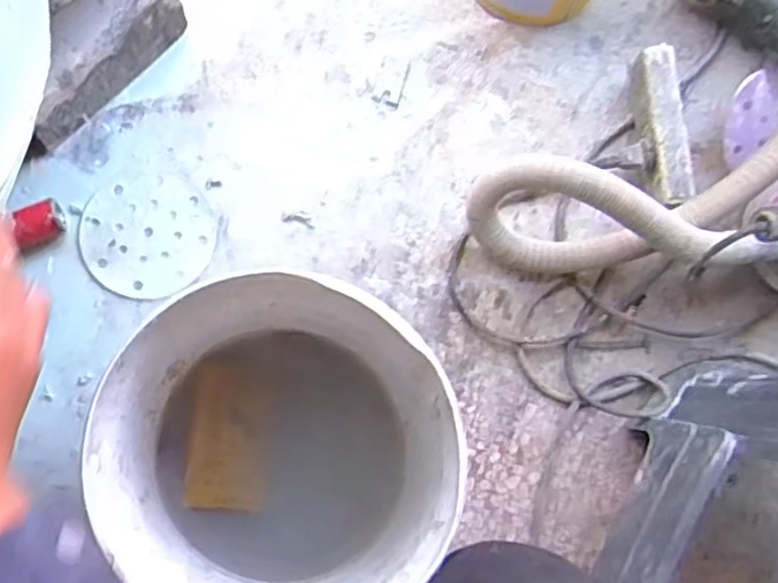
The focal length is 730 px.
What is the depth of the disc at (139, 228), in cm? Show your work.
Endpoints: (75, 235), (218, 235)
True size: about 15.0 cm
Size in the image = 218 - 75 = 143 px
Distance from the camera = focal length * true size / size in the image = 730 * 15.0 / 143 = 76.6 cm
